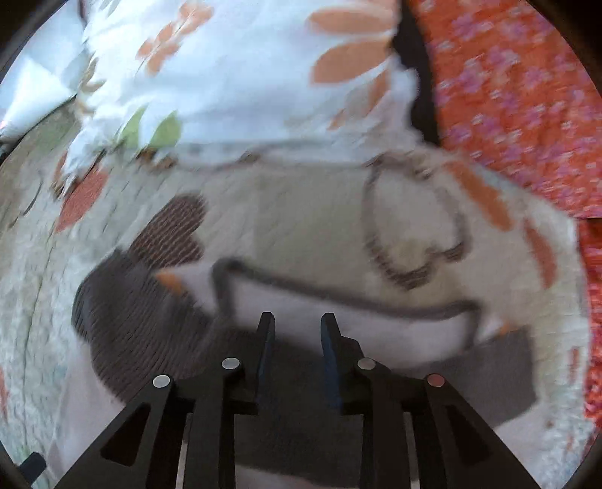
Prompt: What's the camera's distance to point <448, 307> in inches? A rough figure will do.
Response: It's roughly 5 inches from the lens.

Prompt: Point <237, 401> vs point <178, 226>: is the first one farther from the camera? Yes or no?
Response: No.

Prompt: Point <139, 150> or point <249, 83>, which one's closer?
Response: Point <249, 83>.

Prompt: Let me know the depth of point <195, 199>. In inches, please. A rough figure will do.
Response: Estimated at 7 inches.

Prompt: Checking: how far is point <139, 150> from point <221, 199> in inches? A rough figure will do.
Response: About 5 inches.

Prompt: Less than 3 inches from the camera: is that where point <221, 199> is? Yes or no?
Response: No.

